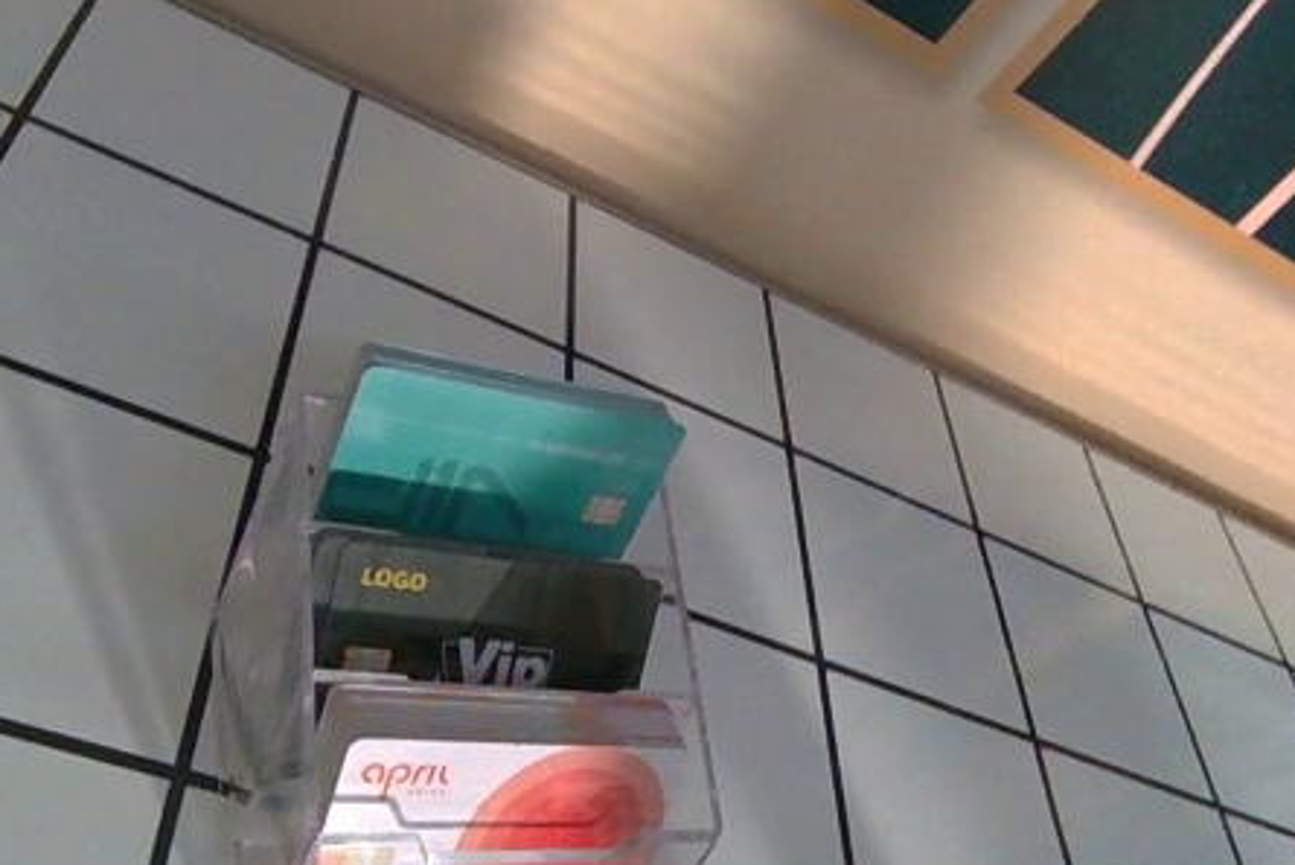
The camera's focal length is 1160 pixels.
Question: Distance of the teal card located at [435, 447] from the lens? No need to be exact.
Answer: Approx. 11 in.

